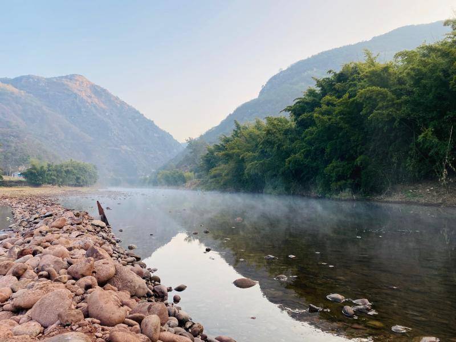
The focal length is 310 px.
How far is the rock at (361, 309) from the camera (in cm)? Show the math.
Edge pixels: (352, 309), (371, 309)
Physical size ≈ 32.7 cm
Size in pixels = 371 - 352 = 19 px
Depth = focal length · physical size / size in pixels = 310 · 32.7 / 19 = 533.5 cm
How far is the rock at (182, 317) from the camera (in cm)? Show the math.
Edge pixels: (178, 310), (186, 322)
Physical size ≈ 22.7 cm
Size in pixels = √((186 - 178)² + (322 - 310)²) = 14 px
Depth = focal length · physical size / size in pixels = 310 · 22.7 / 14 = 502.6 cm
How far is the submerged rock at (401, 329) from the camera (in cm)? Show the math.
Edge pixels: (391, 326), (410, 330)
Physical size ≈ 28.7 cm
Size in pixels = √((410 - 391)² + (330 - 326)²) = 19 px
Depth = focal length · physical size / size in pixels = 310 · 28.7 / 19 = 468.3 cm
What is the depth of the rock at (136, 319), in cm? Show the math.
Edge pixels: (129, 314), (142, 320)
Physical size ≈ 20.0 cm
Size in pixels = √((142 - 129)² + (320 - 314)²) = 14 px
Depth = focal length · physical size / size in pixels = 310 · 20.0 / 14 = 442.9 cm
